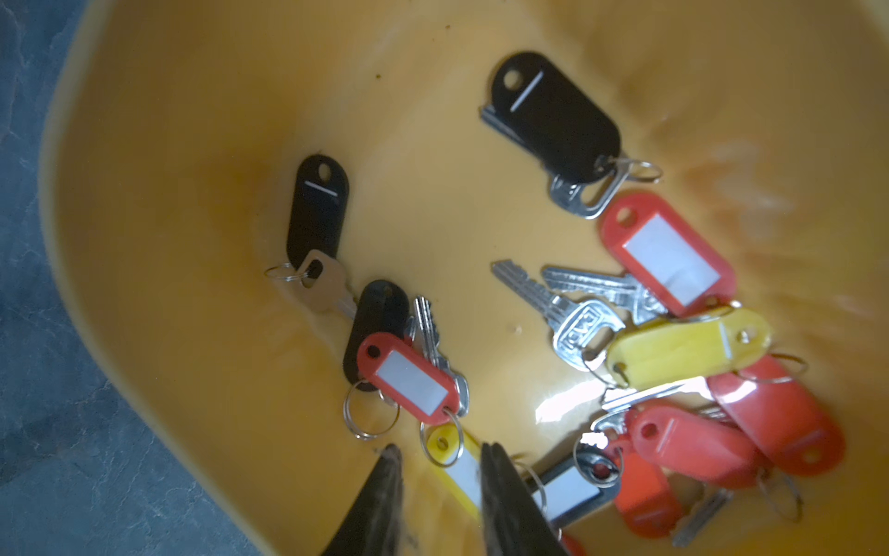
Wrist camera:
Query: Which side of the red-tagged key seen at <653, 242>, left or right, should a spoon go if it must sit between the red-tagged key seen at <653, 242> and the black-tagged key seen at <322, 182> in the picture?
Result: Left
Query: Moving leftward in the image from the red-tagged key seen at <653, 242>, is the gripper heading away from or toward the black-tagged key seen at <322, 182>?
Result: Toward
